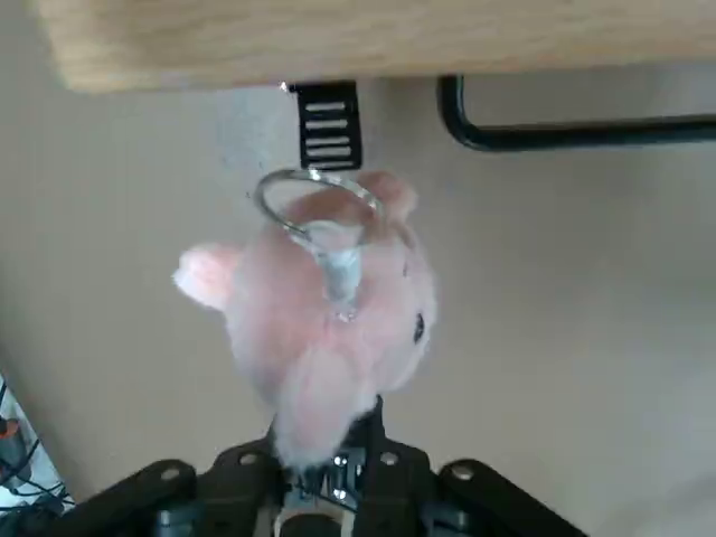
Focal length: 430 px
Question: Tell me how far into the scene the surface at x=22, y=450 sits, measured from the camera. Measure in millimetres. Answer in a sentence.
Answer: Measured from the camera, the surface at x=22, y=450 is 554 mm away.

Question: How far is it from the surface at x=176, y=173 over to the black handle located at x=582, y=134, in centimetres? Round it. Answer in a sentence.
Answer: From the surface at x=176, y=173 to the black handle located at x=582, y=134 it is 35 cm.

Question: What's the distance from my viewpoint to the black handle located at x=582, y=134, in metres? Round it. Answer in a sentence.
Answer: The black handle located at x=582, y=134 sits 0.15 m from the camera.

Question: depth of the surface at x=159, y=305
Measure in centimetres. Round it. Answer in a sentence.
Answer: From where the picture was taken, the surface at x=159, y=305 is about 46 cm away.

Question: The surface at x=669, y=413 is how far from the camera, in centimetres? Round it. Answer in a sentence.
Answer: The range from the camera to the surface at x=669, y=413 is 56 cm.

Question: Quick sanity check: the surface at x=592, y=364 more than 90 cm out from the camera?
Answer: No.

